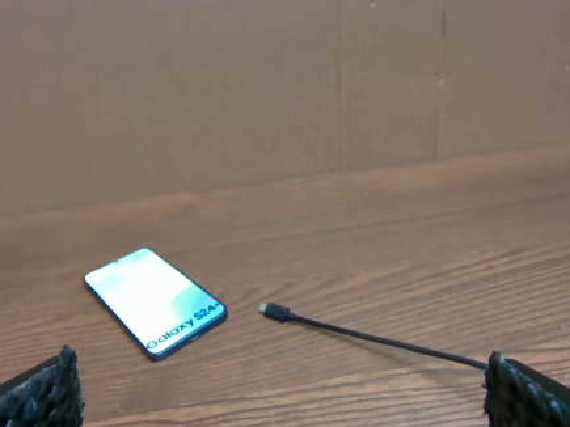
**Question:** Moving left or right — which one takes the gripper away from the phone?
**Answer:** right

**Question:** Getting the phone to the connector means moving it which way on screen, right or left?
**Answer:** right

